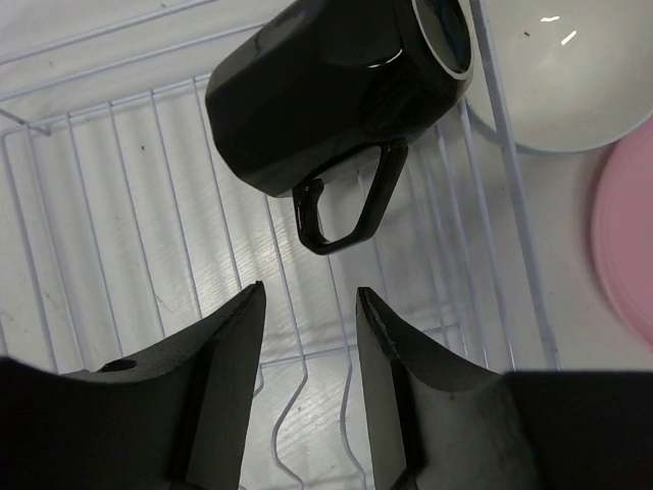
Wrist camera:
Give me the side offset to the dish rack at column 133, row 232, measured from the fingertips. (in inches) 5.3 in to the left
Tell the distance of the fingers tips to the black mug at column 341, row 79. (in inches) 3.2 in
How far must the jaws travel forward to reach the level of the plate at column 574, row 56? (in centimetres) 16.6 cm
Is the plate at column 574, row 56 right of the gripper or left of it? right
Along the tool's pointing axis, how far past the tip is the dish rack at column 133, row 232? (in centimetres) 10.7 cm
